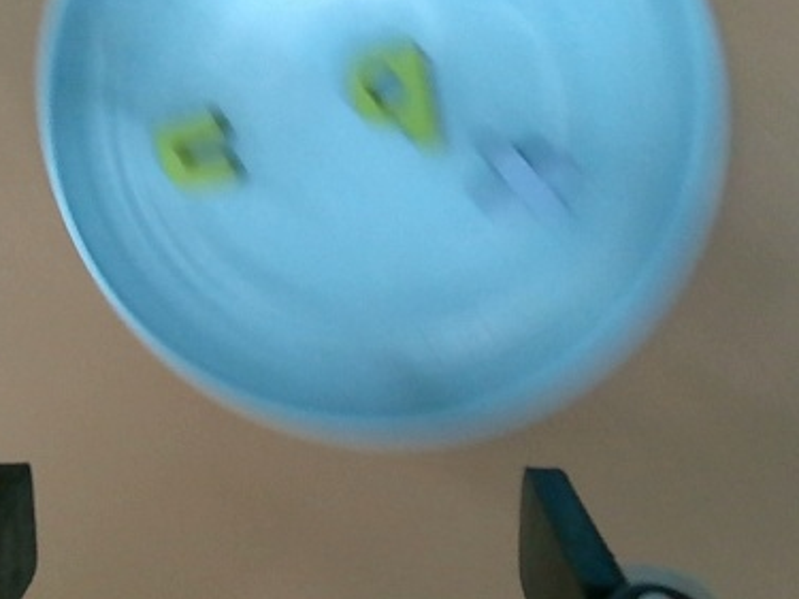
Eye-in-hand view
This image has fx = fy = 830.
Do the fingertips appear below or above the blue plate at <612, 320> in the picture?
below
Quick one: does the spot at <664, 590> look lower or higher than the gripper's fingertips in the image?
lower
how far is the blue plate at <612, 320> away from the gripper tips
13.2 cm
